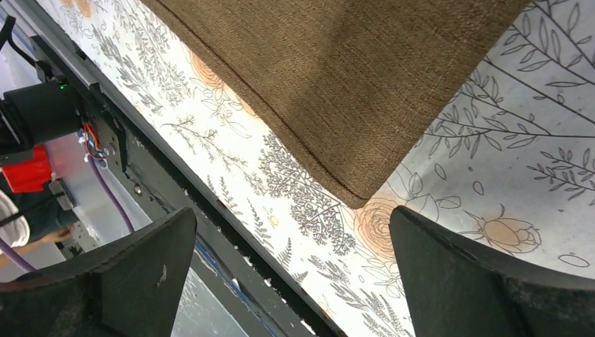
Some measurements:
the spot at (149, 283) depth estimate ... 101 mm
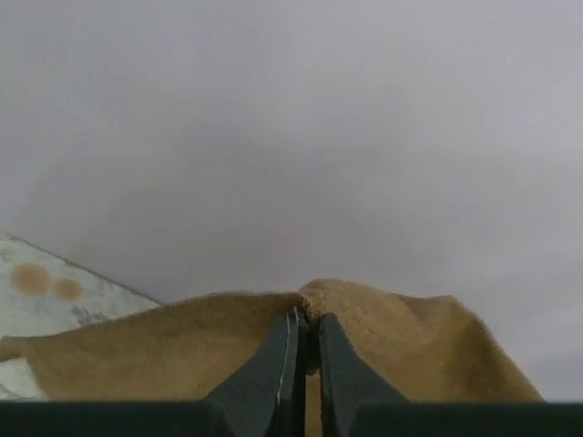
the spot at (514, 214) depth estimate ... 481 mm
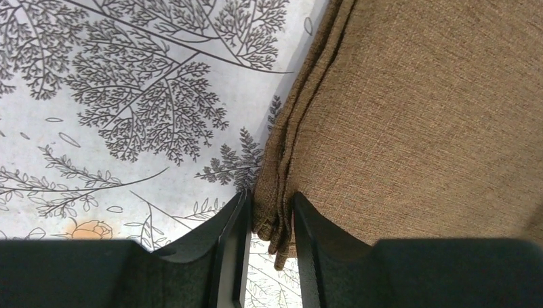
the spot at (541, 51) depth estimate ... 142 mm
